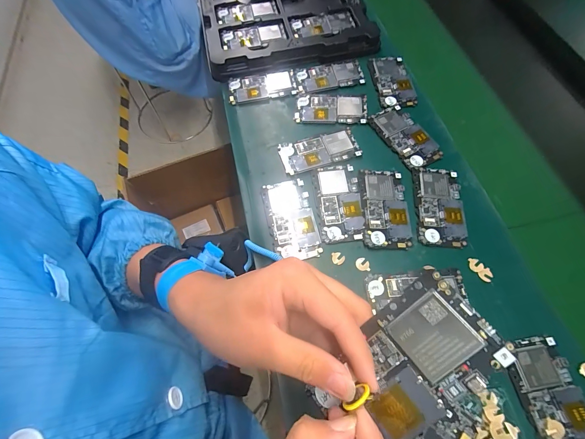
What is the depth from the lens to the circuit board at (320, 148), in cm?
46.8
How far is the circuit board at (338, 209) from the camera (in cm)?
42.9
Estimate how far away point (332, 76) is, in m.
0.54
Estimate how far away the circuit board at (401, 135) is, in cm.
47.6
